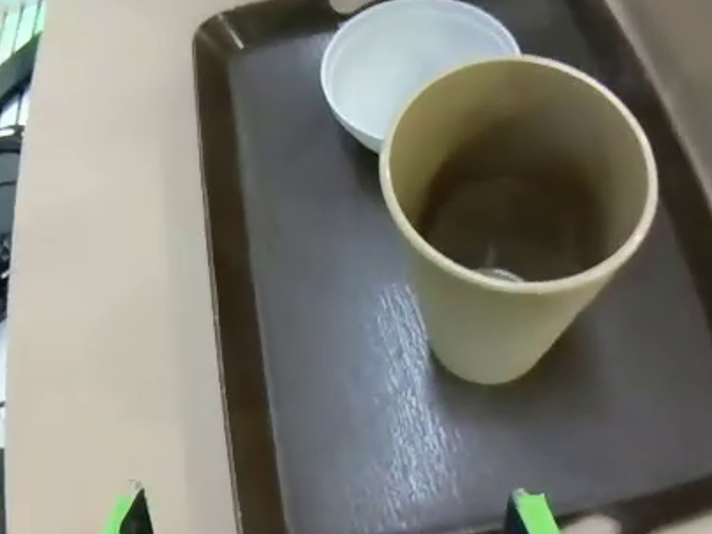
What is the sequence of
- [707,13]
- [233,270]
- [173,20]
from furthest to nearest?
[173,20] → [707,13] → [233,270]

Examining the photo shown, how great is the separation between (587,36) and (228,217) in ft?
0.89

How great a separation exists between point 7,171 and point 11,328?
30.4 centimetres

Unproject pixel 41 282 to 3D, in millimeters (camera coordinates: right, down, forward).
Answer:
(-212, 8, 397)

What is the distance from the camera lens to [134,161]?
0.42 m

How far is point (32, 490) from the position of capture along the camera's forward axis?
33.8 cm

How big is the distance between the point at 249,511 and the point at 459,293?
0.570ft

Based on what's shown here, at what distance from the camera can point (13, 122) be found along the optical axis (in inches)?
25.98

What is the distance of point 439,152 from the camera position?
245 mm

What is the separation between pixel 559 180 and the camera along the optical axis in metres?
0.26

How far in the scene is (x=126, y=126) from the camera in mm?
440

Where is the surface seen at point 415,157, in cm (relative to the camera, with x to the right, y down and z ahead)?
(2.1, -4.0, 22.8)

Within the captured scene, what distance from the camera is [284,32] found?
0.45 metres

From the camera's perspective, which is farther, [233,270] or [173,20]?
[173,20]

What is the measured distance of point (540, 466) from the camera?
304 mm

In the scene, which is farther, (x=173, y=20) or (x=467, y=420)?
(x=173, y=20)

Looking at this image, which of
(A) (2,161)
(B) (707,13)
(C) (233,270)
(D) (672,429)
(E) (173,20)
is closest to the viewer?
(D) (672,429)

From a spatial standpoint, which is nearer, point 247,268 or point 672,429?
point 672,429

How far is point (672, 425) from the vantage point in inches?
11.86

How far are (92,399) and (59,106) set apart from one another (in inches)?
9.69

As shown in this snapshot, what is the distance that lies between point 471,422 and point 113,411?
20.6 centimetres

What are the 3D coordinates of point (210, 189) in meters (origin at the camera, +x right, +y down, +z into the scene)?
(-0.086, -0.047, 0.374)

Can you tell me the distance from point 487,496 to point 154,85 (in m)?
0.36
